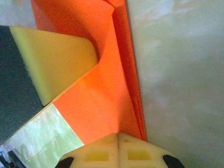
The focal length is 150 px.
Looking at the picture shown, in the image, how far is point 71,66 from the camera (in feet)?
0.24

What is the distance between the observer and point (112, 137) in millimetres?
83

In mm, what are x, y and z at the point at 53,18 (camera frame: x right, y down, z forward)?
(-43, -49, 107)

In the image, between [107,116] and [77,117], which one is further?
[77,117]

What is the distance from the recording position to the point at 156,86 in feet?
0.23

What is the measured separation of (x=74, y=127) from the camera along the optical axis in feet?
0.42

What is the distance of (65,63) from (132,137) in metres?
0.05

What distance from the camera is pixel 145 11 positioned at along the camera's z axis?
6.3 cm

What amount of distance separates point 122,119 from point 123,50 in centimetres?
4.1

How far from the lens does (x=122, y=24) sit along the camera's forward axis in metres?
0.07

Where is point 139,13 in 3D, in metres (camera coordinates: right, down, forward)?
(0.012, -0.032, 0.065)

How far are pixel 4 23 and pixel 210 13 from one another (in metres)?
0.22

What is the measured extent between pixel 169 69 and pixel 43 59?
55 mm

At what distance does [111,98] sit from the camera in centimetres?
8.8

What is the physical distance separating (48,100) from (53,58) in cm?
1.9

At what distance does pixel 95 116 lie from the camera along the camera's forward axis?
10.5 cm

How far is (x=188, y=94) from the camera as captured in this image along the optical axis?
6.0 centimetres

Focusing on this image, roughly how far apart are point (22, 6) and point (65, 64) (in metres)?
0.11

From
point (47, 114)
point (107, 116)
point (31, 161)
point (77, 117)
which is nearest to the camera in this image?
point (107, 116)

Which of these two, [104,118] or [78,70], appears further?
[104,118]

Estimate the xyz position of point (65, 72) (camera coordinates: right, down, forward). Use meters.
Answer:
(-0.022, -0.006, 0.070)

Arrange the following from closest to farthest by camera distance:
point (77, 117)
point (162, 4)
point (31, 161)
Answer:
point (162, 4), point (77, 117), point (31, 161)

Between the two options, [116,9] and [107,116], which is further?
[107,116]
